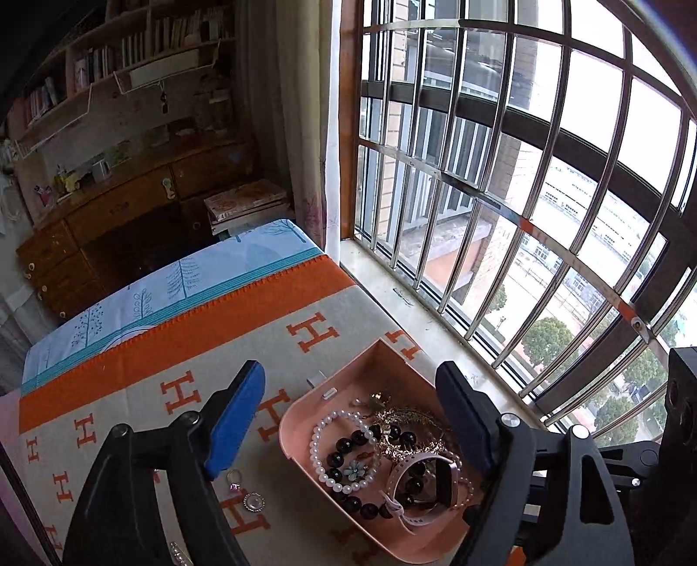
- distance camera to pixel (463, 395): 8.2cm
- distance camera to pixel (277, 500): 17.9cm
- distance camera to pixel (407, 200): 71.8cm
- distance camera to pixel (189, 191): 83.0cm
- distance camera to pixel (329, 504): 18.0cm
